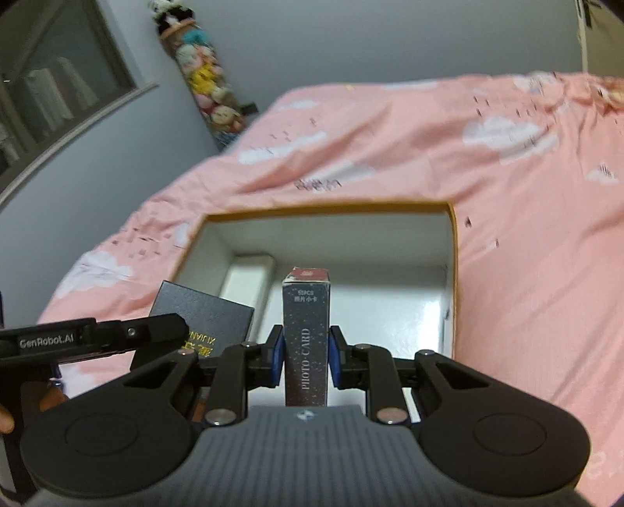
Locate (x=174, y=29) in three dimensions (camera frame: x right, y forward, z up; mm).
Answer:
(-870, 1328, 1548)

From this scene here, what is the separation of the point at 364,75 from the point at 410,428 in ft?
6.548

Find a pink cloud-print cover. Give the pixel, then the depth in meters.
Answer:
(526, 187), 0.367 meters

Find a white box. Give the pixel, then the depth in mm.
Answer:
(249, 277), 398 mm

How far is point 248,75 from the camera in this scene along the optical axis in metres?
1.743

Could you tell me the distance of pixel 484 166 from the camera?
0.419m

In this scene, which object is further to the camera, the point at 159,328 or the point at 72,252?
the point at 72,252

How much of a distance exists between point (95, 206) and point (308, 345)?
5.173ft

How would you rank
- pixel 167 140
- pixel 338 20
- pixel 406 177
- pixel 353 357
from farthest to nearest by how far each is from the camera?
1. pixel 167 140
2. pixel 338 20
3. pixel 406 177
4. pixel 353 357

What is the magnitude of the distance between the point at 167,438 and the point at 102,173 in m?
1.669

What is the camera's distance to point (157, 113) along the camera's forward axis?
1.519 metres

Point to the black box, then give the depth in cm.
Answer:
(202,314), 20.0 cm

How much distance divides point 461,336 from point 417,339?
0.208 ft

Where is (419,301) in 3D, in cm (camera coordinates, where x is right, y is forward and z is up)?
(13.3, 32.3, -4.4)

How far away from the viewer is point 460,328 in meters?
0.252

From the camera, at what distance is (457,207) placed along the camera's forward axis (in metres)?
0.389

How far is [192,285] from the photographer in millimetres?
349

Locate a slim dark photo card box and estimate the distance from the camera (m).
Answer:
(306, 335), 0.119 m

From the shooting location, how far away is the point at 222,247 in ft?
1.321

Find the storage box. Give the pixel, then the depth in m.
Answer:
(332,208), 0.297 m

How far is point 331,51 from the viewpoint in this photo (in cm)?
150.4

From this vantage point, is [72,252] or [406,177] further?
[72,252]
